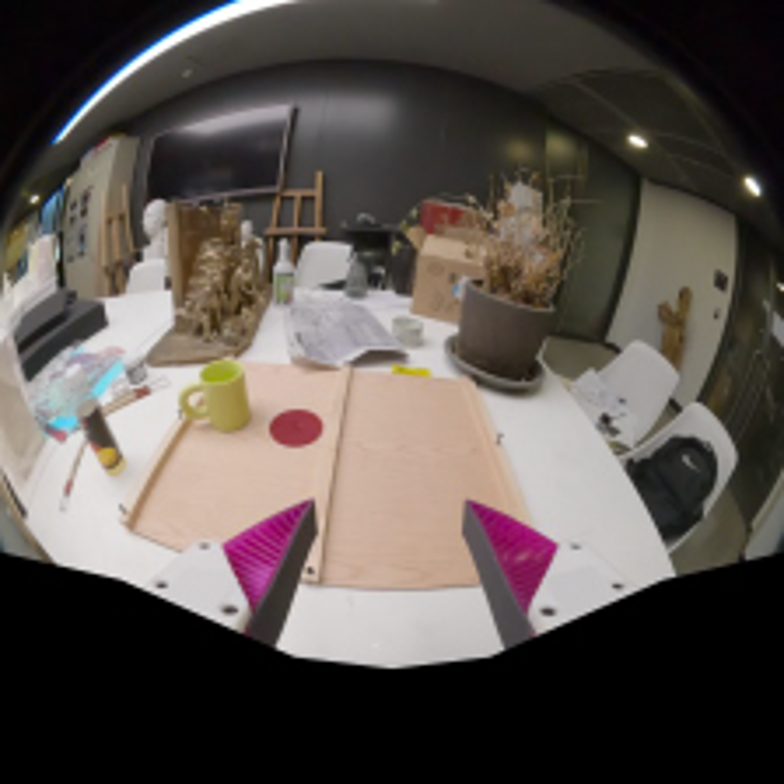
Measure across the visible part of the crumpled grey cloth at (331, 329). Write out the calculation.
Physical span ≈ 26.9 cm
Endpoints: (288, 329), (386, 329)
Span in the image = 386 - 288 = 98 px
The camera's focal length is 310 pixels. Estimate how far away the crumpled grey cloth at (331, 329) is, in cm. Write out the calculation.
Depth = focal length · physical span / span in the image = 310 · 26.9 / 98 = 85.1 cm
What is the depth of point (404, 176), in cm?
210.1
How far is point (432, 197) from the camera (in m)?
2.228
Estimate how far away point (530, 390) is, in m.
0.705
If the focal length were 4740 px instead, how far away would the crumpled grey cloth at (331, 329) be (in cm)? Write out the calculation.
Depth = focal length · physical span / span in the image = 4740 · 26.9 / 98 = 1301.1 cm
